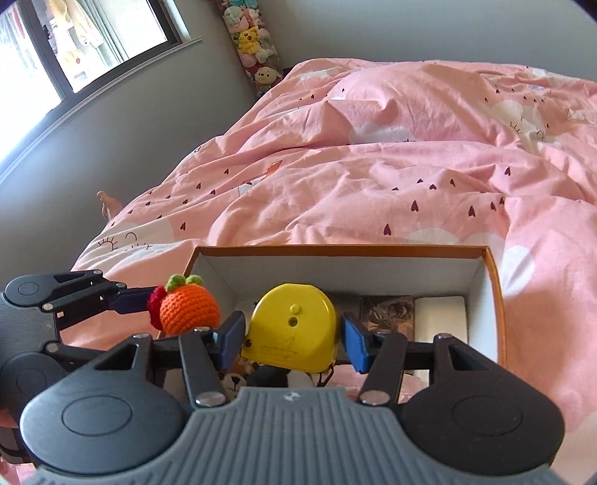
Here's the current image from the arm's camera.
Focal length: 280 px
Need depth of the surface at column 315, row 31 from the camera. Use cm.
145.7 centimeters.

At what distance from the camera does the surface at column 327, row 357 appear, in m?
0.128 meters.

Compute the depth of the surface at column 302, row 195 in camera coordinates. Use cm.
42.9 centimeters.

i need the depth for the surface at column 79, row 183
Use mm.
1009 millimeters.

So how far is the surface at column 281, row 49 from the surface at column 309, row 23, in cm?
31.6 centimeters.

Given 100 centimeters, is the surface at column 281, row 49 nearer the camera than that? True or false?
False.

